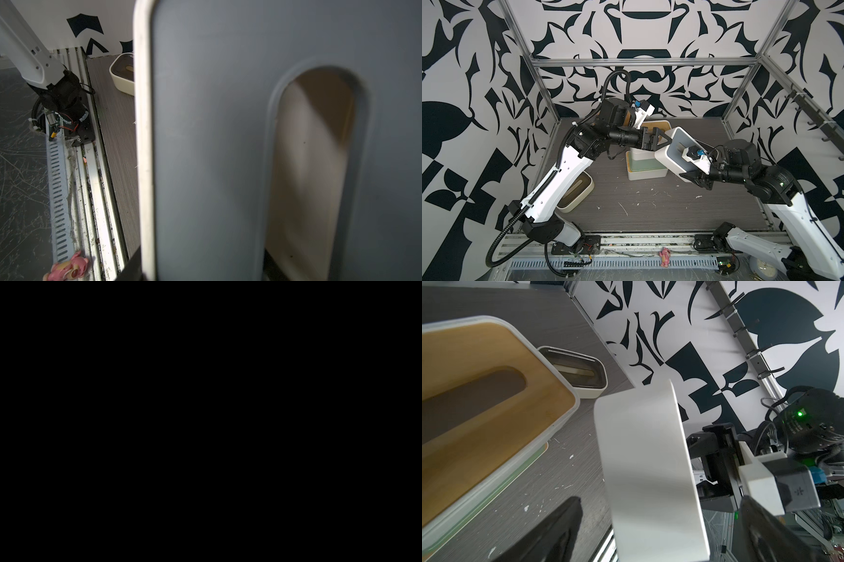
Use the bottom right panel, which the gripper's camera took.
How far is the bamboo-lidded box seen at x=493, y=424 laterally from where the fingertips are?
Left: 14.2 cm
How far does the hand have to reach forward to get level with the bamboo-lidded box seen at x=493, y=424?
About 6.1 cm
